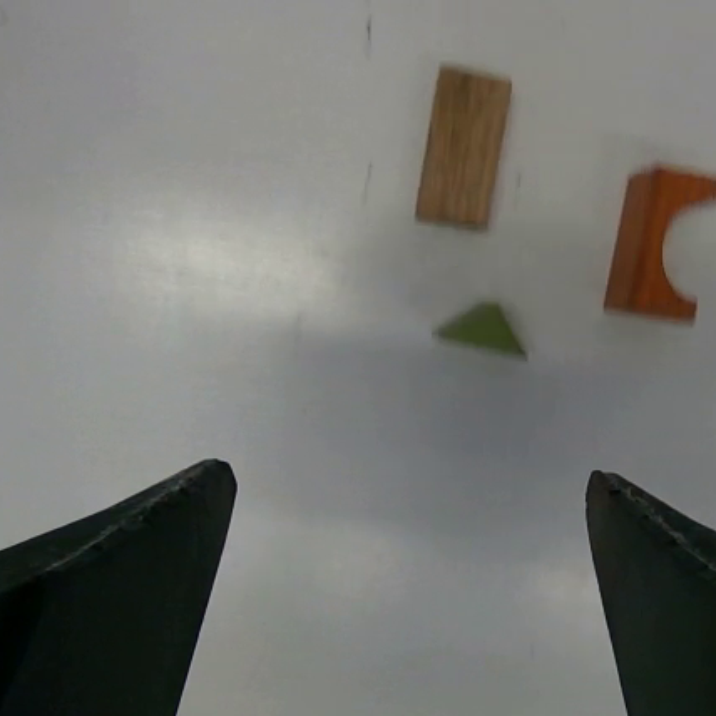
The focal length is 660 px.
Treating the picture as a map oriented with north at the top, which is further south: the brown rectangle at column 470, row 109 or the olive-green triangle?
=> the olive-green triangle
After a vertical flip of this frame, where would the olive-green triangle appear: right or left?
=> right
Suppose the lens faces south horizontally: is the olive-green triangle more to the east or west of the image centre?
=> west
